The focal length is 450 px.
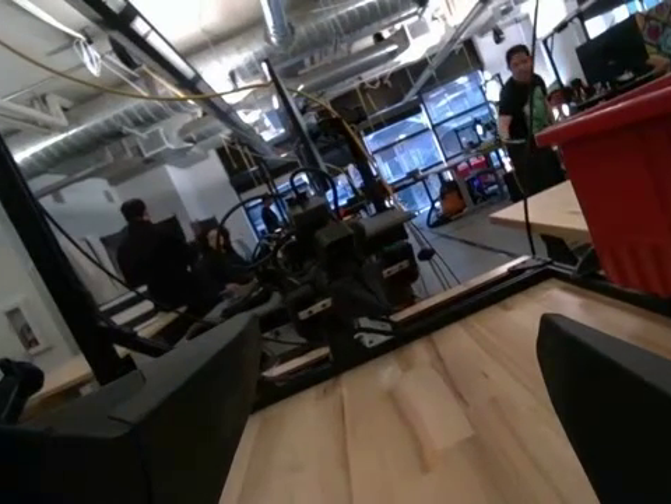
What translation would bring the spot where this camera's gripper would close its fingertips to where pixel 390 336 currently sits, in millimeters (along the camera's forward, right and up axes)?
(652, 78, -122)

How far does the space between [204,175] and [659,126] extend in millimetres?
5678

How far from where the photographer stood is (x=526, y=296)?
0.70 m

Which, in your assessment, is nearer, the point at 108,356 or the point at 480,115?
the point at 108,356

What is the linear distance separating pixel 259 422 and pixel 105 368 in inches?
10.16

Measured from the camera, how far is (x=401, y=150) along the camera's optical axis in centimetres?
585.6

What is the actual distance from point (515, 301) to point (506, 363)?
7.39 inches

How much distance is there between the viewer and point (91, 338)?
72.3 cm

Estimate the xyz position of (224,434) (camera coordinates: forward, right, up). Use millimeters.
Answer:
(90, -22, -36)

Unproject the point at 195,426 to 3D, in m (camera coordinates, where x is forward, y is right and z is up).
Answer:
(0.077, -0.023, -0.029)

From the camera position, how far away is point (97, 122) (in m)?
4.63

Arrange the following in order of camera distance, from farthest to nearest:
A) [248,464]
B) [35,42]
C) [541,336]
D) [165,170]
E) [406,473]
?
[165,170] → [35,42] → [248,464] → [406,473] → [541,336]

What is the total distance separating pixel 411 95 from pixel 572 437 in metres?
6.05

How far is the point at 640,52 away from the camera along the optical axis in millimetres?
3553

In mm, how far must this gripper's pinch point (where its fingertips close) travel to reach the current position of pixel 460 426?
397

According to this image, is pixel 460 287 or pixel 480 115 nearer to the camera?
pixel 460 287

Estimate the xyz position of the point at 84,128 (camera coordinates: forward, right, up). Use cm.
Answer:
(463.2, -248.7, 123.0)

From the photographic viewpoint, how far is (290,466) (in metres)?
0.53

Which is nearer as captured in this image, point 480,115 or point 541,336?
point 541,336

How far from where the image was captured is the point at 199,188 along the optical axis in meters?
5.64

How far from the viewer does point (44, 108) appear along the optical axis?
4.34 meters

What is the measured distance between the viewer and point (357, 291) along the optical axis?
1.891 feet

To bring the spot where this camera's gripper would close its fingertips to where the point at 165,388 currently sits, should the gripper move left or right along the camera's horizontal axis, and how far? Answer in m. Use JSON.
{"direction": "left", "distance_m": 0.041}

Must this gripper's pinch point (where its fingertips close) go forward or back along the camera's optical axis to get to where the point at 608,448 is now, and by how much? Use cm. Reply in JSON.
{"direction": "back", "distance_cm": 2.8}

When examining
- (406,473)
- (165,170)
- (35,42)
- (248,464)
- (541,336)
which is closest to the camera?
(541,336)

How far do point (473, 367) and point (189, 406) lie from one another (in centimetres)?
53.6

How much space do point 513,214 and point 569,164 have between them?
2.169 ft
